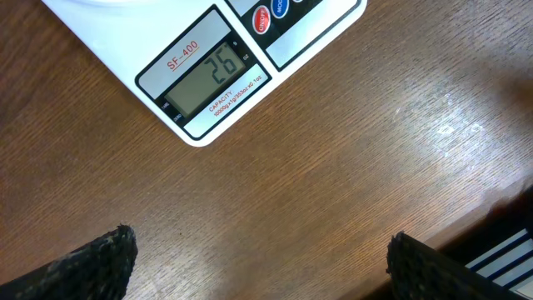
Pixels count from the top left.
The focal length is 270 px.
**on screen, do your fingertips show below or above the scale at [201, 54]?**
Below

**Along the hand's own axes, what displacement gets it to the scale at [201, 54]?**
Left by 4.0 centimetres, up by 5.2 centimetres, forward by 10.5 centimetres

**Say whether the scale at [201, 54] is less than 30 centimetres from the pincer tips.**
Yes

